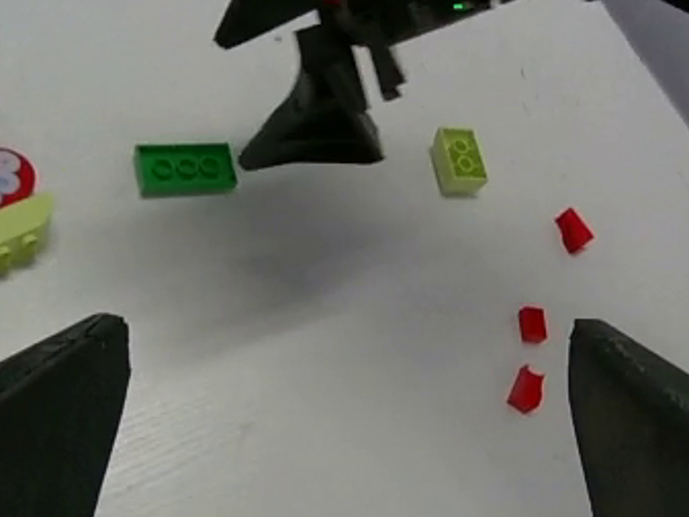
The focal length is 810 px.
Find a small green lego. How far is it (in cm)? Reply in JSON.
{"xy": [458, 164], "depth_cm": 62.1}
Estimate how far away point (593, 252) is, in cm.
66.5
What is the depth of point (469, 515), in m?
0.511
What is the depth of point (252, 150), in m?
0.427
